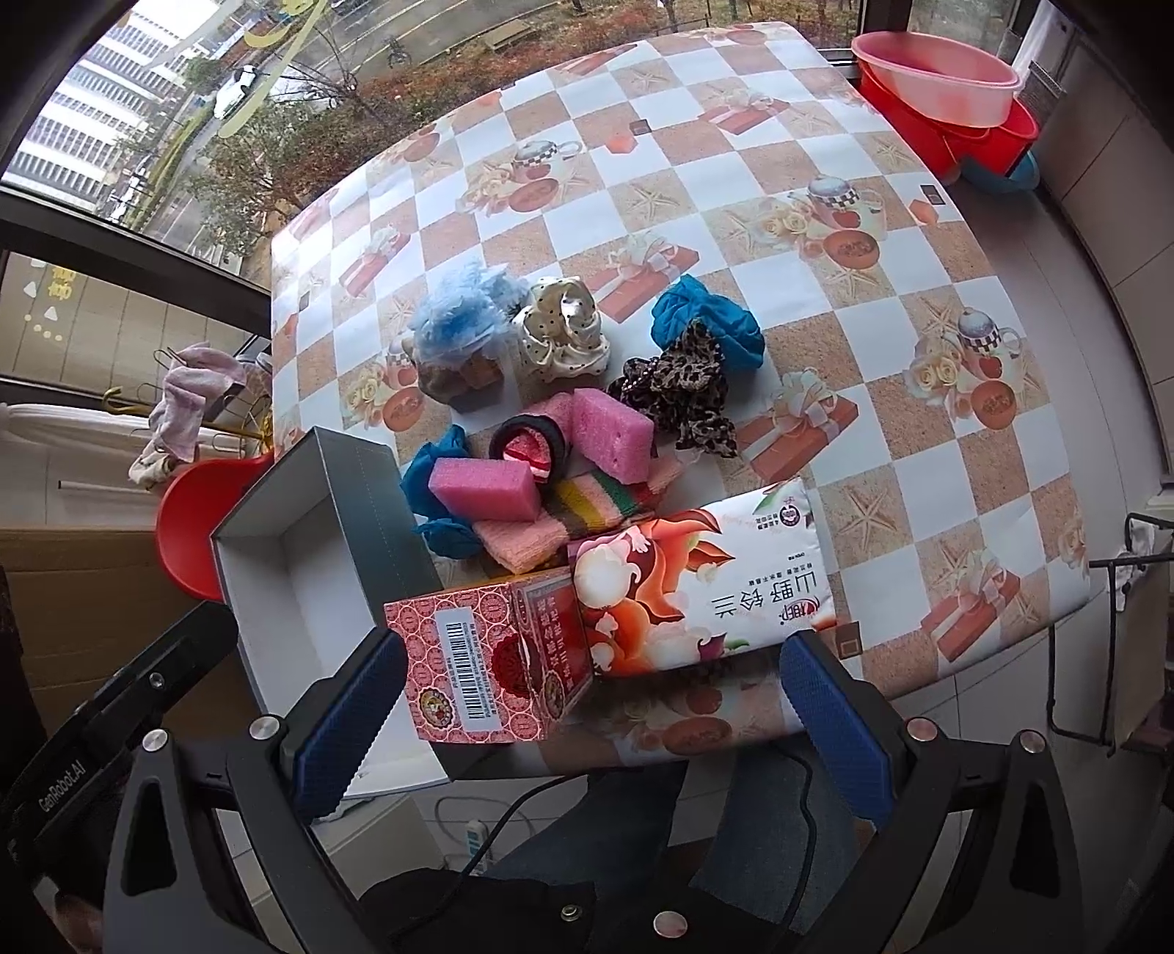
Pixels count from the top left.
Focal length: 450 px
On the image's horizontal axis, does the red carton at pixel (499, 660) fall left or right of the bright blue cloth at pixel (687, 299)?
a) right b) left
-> b)
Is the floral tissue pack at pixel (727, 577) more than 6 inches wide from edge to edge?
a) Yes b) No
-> b)
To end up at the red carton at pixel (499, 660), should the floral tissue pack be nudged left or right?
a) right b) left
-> b)
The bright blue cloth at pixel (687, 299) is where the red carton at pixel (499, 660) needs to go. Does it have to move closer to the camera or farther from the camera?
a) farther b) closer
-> a)
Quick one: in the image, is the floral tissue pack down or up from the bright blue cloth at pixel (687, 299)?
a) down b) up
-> a)
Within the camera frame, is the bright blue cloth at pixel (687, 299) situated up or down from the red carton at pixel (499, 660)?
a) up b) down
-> a)
